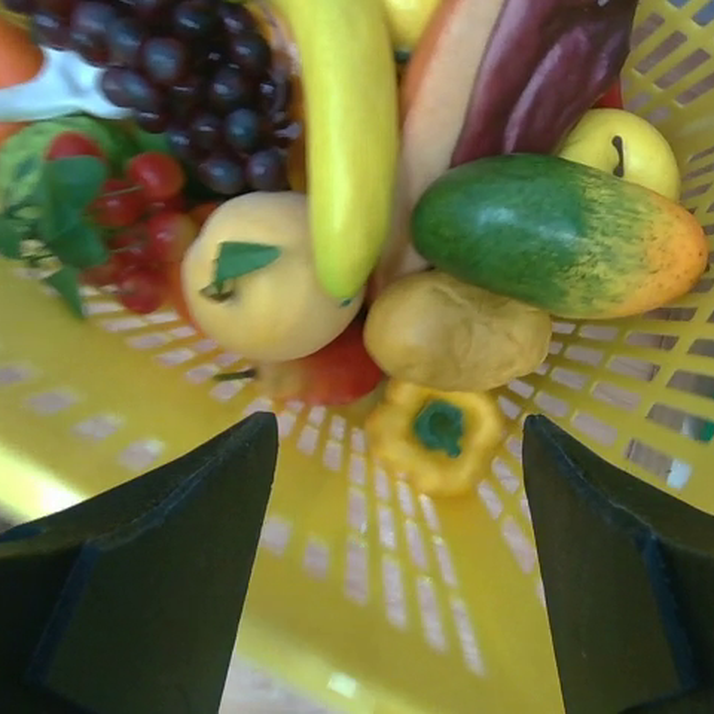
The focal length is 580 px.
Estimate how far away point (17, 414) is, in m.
0.160
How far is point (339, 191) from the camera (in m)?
0.220
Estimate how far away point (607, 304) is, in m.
0.235
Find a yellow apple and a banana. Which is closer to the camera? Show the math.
Yellow apple: pixel (613, 140), depth ≈ 27.3 cm
Banana: pixel (342, 36), depth ≈ 21.7 cm
Comparison: 21.7 < 27.3
Answer: banana
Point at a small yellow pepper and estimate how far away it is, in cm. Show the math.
Position in the image: (438, 438)
Edges: (366, 430), (494, 449)
Size in pixels = √((494 − 366)² + (449 − 430)²) = 129 px
True size ≈ 6.9 cm
Depth = focal length × true size / size in pixels = 580 × 6.9 / 129 = 31.0 cm
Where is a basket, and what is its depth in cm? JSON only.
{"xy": [394, 601], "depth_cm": 19.2}
